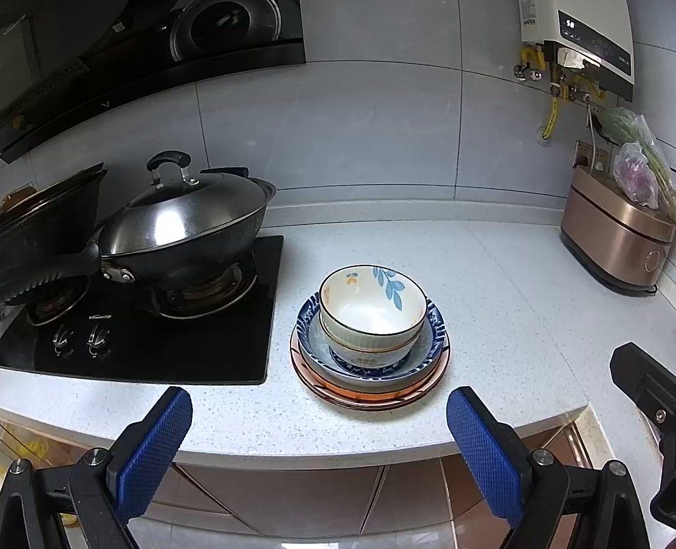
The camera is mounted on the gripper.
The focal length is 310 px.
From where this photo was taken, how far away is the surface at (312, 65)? The surface at (312, 65) sits 62.4 cm from the camera.
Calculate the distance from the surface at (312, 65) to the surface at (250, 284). The surface at (312, 65) and the surface at (250, 284) sit about 53.4 cm from each other.
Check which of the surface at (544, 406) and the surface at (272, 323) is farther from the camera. Ranking the surface at (544, 406) and the surface at (272, 323) by depth, the farther comes out as the surface at (272, 323).
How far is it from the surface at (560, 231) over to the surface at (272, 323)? Measured point to point, the surface at (560, 231) and the surface at (272, 323) are 94.9 cm apart.
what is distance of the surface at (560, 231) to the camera The depth of the surface at (560, 231) is 85.0 cm.
